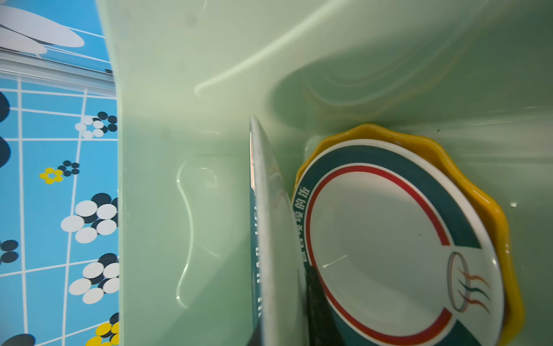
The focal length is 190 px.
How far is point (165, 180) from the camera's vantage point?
174 mm

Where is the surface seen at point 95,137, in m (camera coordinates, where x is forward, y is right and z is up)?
(0.452, -0.462, 0.067)

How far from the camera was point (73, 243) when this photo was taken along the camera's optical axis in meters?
0.442

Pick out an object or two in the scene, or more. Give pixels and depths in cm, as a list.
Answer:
- yellow plate (485,203): 11.2 cm
- red-and-teal banded plate (382,249): 16.6 cm

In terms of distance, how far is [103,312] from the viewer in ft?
1.582

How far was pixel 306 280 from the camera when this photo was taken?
8.0cm

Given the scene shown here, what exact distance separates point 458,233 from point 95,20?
46.6 centimetres

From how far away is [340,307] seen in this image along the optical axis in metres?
0.191

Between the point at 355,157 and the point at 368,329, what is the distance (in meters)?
0.141

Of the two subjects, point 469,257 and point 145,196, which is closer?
point 469,257

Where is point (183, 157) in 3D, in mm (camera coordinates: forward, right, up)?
(179, -101, 9)

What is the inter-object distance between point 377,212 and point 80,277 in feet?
2.191

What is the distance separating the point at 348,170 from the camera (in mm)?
179

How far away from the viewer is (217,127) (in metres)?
0.180

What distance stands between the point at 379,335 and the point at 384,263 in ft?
0.181

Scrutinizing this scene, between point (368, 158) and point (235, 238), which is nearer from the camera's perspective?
point (368, 158)

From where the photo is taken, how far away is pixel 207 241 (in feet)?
0.649
